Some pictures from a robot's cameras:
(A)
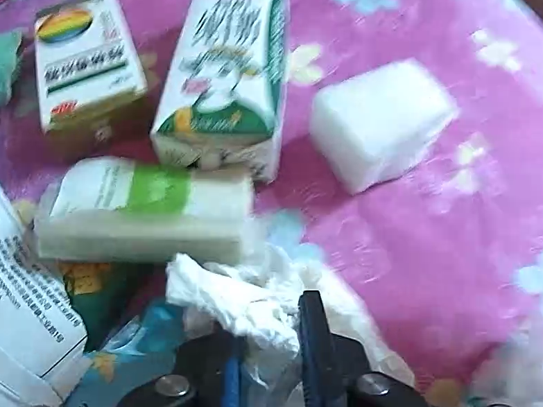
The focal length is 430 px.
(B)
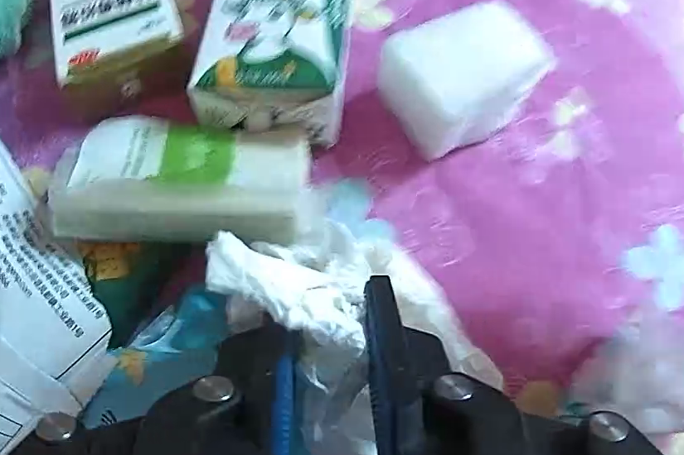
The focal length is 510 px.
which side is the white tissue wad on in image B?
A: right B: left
A
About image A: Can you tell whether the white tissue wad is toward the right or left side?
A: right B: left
A
